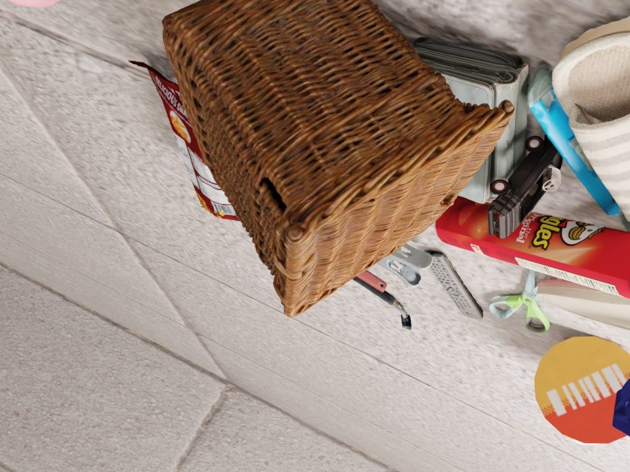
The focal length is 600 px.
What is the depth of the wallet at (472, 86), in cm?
48.3
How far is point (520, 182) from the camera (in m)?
0.451
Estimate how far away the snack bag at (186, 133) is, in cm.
70.8
